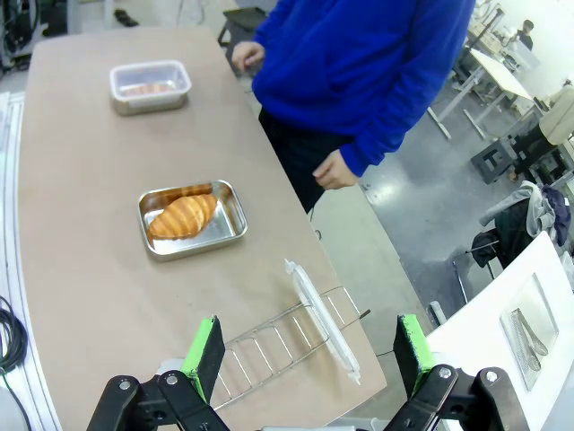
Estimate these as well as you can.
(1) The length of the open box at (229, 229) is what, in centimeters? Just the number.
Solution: 19.5
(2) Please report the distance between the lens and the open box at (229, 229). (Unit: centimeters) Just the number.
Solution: 63.6
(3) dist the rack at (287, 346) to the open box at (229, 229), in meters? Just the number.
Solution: 0.251
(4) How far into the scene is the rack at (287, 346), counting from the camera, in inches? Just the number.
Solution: 22.2
